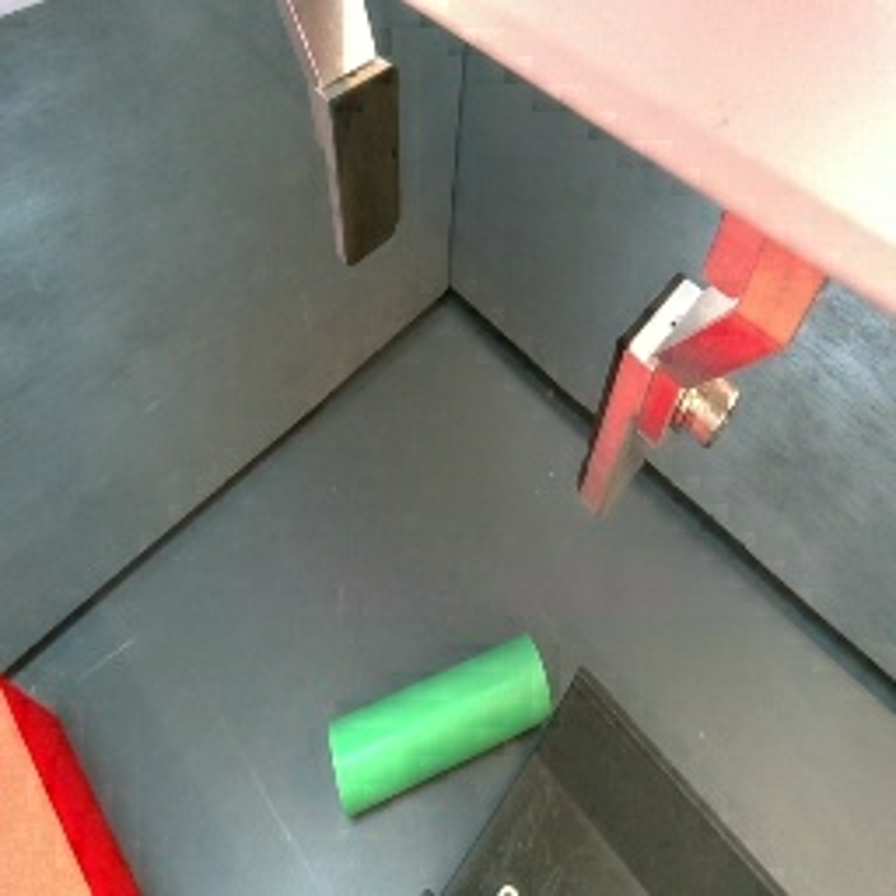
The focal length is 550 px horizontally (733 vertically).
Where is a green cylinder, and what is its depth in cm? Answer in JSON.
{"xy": [439, 726], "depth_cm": 24.3}
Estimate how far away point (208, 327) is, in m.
0.320
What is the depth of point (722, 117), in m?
0.062
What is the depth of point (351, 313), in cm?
36.7
